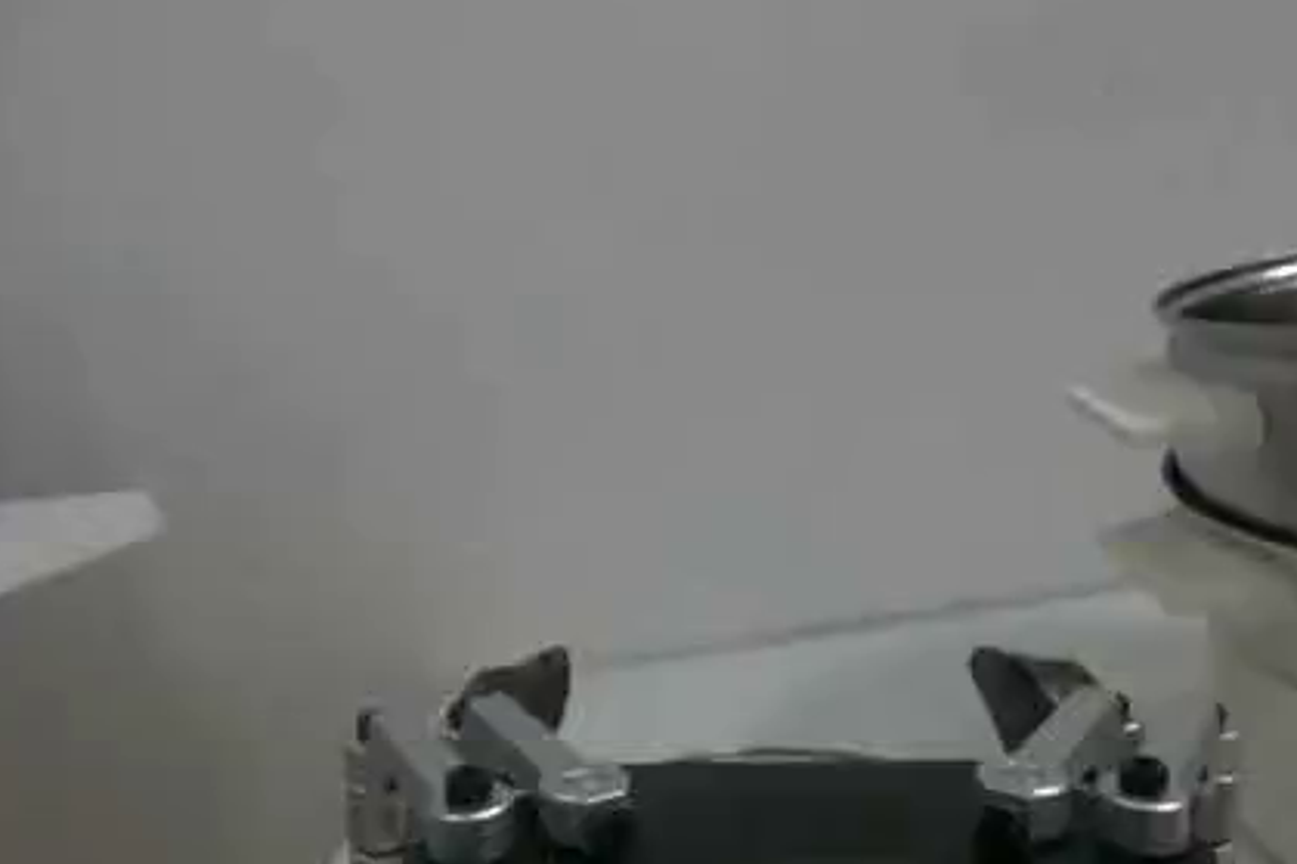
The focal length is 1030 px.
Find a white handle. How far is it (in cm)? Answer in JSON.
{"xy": [1149, 404], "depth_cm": 36.4}
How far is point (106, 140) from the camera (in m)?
0.691
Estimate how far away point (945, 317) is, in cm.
68.0
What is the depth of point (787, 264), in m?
0.679
